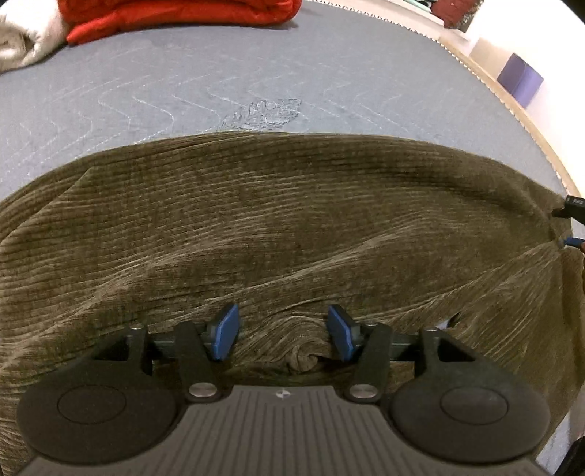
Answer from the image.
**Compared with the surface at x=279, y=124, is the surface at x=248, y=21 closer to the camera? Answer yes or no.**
no

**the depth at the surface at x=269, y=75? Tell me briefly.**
Roughly 358 millimetres from the viewpoint.

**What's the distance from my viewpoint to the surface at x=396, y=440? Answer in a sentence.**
It's about 43 millimetres away.

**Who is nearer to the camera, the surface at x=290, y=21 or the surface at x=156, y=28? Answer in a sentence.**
The surface at x=156, y=28 is nearer.

